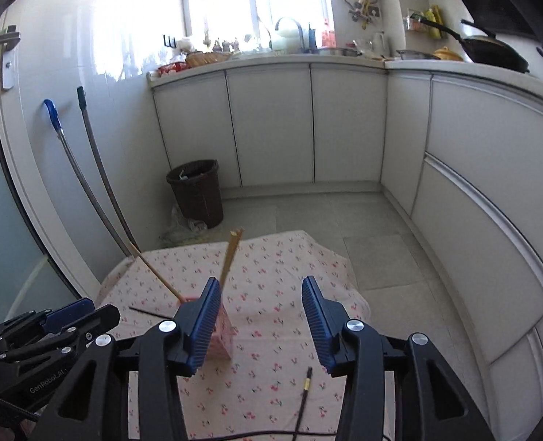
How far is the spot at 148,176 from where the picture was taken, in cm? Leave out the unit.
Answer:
94.8
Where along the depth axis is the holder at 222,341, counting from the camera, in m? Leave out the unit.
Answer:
0.293
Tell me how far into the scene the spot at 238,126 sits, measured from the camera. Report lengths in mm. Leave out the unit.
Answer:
1048
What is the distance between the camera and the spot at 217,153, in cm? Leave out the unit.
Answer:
113.2
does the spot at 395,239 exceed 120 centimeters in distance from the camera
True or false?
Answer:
false
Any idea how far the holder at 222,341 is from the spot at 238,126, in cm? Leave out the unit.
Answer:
99.9
